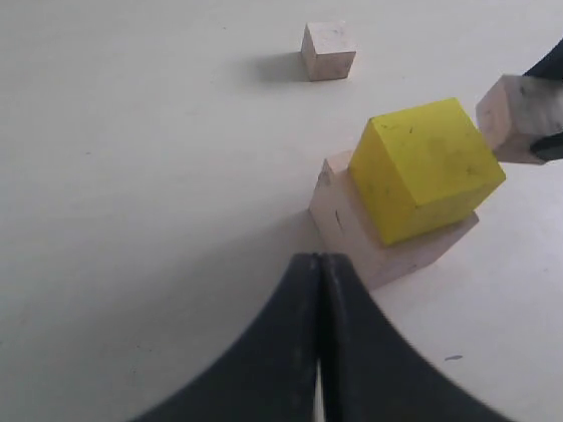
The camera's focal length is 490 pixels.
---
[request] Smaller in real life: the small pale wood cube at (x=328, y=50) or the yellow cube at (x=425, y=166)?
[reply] the small pale wood cube
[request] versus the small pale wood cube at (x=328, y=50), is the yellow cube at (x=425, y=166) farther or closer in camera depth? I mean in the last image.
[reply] closer
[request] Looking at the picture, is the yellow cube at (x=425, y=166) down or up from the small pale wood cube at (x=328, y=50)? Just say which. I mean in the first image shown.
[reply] down
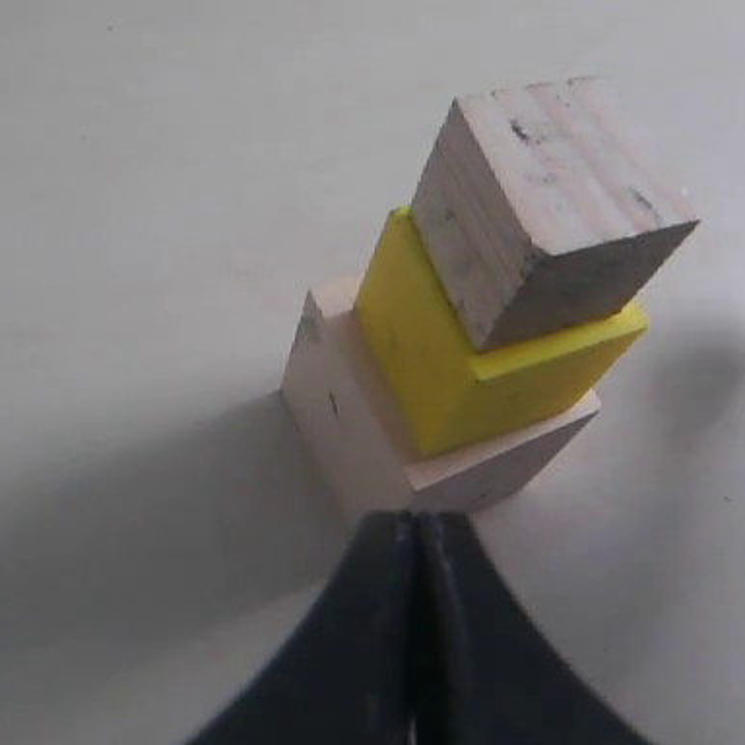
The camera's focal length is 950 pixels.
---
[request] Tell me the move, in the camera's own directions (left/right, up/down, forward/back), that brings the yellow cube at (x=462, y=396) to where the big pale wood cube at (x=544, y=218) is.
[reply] 1.7 cm right, then 4.6 cm up, then 4.1 cm back
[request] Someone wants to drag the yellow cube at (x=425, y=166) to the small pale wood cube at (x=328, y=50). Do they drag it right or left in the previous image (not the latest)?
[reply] left
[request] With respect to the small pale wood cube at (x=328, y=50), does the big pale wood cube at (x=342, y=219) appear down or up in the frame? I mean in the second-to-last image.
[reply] down
